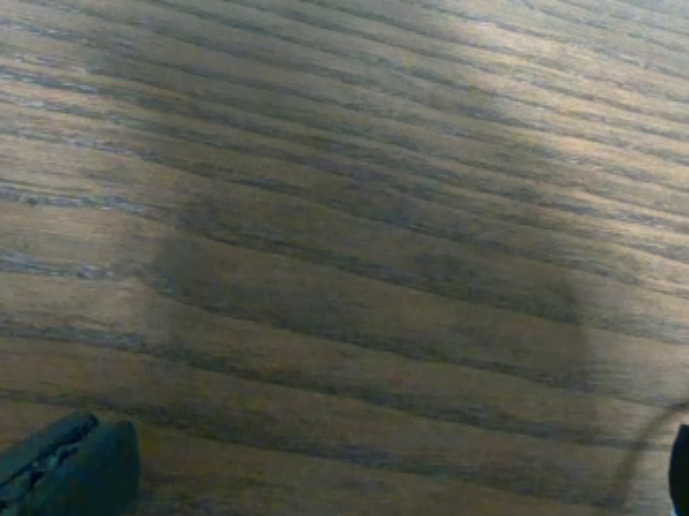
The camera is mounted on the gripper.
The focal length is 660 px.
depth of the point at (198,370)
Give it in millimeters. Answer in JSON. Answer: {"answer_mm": 113}
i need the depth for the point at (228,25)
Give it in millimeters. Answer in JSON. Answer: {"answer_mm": 132}
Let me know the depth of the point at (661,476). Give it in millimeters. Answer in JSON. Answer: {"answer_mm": 126}
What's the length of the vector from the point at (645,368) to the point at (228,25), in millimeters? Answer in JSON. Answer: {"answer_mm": 110}
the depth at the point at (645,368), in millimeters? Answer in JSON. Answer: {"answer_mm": 132}
